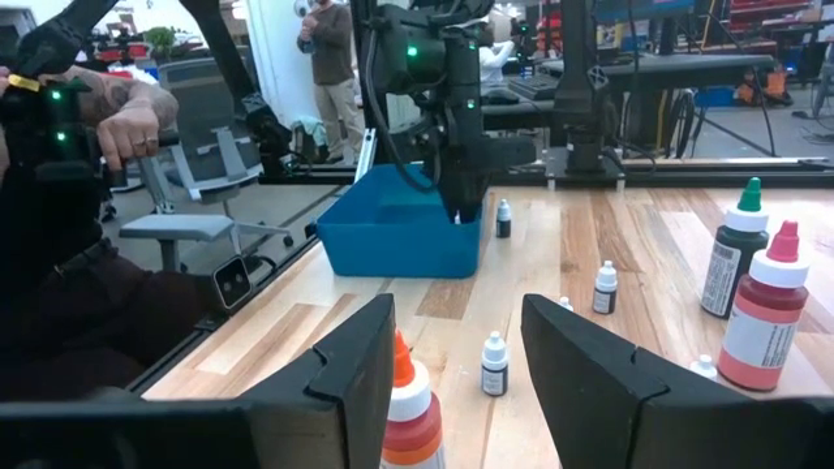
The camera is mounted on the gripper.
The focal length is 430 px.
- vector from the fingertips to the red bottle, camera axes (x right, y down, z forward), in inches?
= (8.4, 0.7, 6.1)
